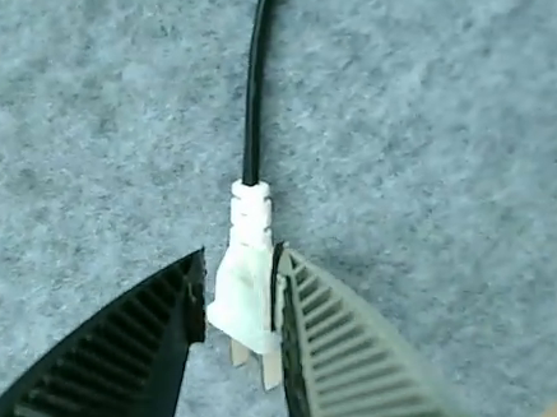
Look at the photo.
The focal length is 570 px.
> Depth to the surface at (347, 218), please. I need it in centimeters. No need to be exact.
Looks like 14 centimeters.
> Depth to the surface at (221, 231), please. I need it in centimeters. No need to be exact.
Looks like 14 centimeters.
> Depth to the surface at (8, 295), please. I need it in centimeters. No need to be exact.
Looks like 15 centimeters.
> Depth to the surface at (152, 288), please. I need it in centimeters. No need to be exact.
Looks like 12 centimeters.
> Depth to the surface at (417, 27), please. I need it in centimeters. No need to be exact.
Looks like 12 centimeters.
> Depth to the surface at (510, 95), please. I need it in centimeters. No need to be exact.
Looks like 13 centimeters.
